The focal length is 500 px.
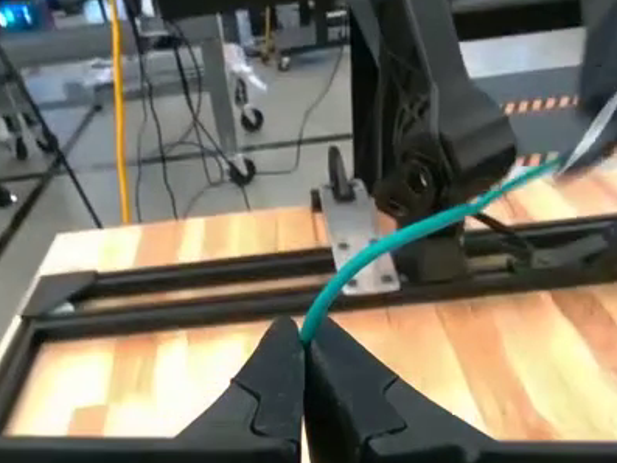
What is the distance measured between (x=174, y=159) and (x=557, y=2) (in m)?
1.99

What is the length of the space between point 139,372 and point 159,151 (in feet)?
7.31

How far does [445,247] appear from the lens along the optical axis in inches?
17.00

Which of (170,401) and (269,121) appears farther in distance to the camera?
(269,121)

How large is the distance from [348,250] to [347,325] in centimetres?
7.8

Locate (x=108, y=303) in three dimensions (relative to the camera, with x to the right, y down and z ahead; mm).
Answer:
(-194, 70, 467)

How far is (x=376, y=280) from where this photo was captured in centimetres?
45.2

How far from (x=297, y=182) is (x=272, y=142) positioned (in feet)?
1.40

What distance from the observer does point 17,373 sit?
39.9 centimetres

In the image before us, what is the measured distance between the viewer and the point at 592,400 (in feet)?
1.21

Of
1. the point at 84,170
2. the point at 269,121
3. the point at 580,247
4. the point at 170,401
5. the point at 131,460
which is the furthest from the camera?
the point at 269,121

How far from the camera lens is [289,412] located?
0.06m

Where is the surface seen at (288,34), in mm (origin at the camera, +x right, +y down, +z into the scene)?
(-145, -1318, 3431)

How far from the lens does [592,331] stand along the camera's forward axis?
0.42 m

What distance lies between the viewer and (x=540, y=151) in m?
2.12

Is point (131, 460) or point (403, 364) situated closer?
point (131, 460)

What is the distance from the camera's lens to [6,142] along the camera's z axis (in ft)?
8.72

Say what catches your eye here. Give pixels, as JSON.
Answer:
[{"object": "teal wire", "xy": [324, 305]}]
